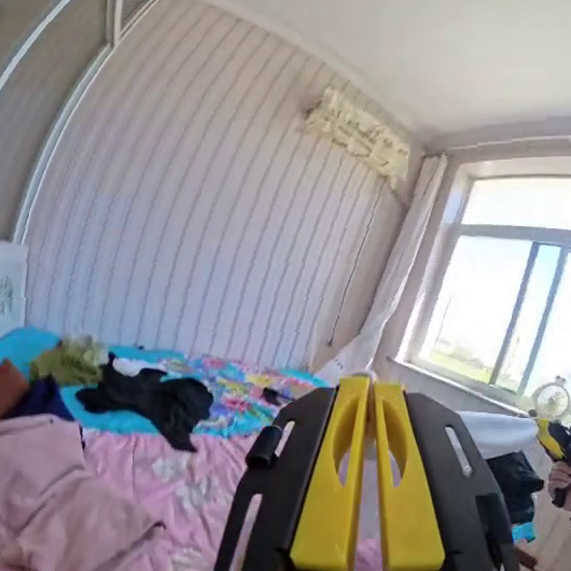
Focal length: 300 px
1. Estimate the camera's range to the point at 319,280. Answer in feet. Reply in plain English.
I'd estimate 10.0 feet.
2. Estimate the camera's range to the point at 339,324. Answer in feet. Reply in plain English.
I'd estimate 10.5 feet.
3. Estimate the camera's range to the point at 320,346. Answer in feet. Reply in plain English.
I'd estimate 10.3 feet.
4. Estimate the camera's range to the point at 403,323. Answer in feet. Reply in plain English.
I'd estimate 9.7 feet.
5. Estimate the camera's range to the point at 138,441. Answer in feet. Reply in plain English.
I'd estimate 3.5 feet.
6. Estimate the camera's range to the point at 277,134. Answer in feet. Reply in plain English.
I'd estimate 8.6 feet.
